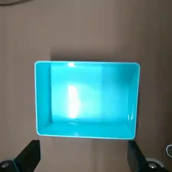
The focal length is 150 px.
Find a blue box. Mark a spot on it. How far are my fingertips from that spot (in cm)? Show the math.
Where the fingertips would meet: pixel (84, 142), depth ≈ 15.6 cm
Blue box: pixel (86, 99), depth ≈ 56.9 cm
Forward = object depth - fingertip depth = 56.9 - 15.6 = 41.3 cm
Right of the fingertips ≈ -1.5 cm
Down from the fingertips ≈ -3.2 cm
Total distance = sqrt(forward^2 + right^2 + down^2) = sqrt(41.3^2 + (-1.5)^2 + (-3.2)^2) = 41.5 cm
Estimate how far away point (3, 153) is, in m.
0.617
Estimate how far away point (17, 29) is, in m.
0.547
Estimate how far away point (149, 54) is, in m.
0.536
